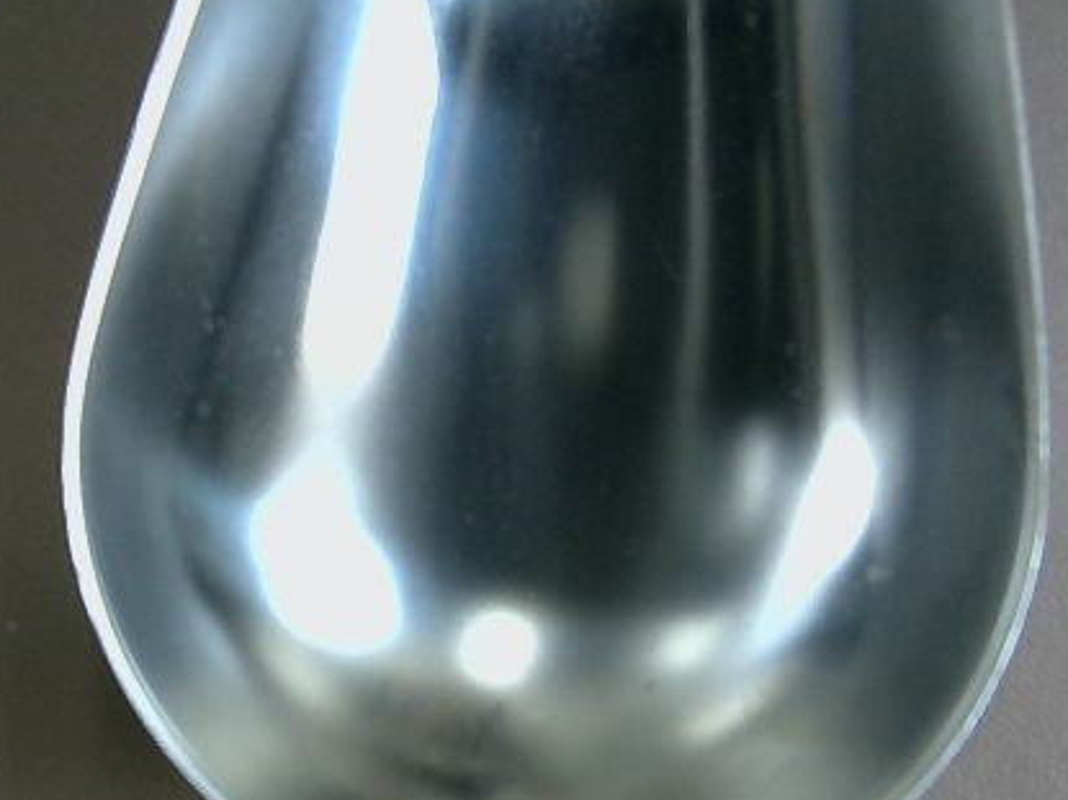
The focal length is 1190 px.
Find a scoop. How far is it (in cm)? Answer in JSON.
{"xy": [559, 443], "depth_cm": 14.1}
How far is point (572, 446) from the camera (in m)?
0.141
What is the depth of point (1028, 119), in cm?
15.2
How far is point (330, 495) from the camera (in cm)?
13.7
